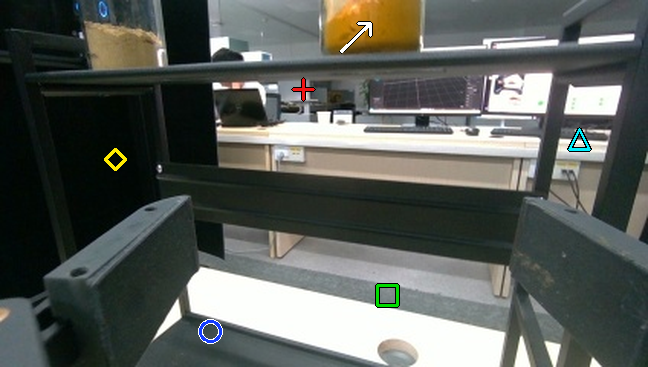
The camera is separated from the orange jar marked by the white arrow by 0.17 m.
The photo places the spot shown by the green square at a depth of 1.58 m.
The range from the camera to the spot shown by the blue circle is 0.37 m.
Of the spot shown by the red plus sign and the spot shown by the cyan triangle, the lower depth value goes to the spot shown by the cyan triangle.
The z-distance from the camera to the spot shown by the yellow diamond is 1.35 m.
